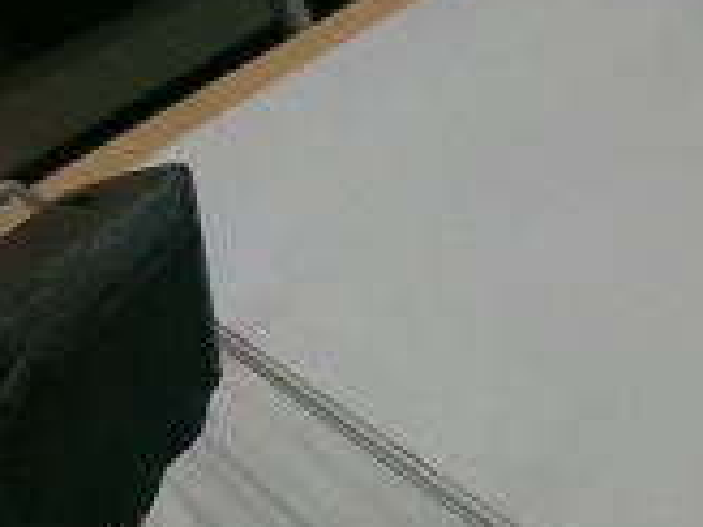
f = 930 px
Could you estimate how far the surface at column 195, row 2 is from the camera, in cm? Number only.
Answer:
180.3
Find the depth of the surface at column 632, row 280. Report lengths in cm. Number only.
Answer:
27.6
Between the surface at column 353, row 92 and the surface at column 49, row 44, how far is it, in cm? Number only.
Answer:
141.0
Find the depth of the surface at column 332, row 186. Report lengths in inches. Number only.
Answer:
15.5
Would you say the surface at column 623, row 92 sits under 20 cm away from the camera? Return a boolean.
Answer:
False
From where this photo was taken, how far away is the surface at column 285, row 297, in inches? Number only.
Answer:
13.2
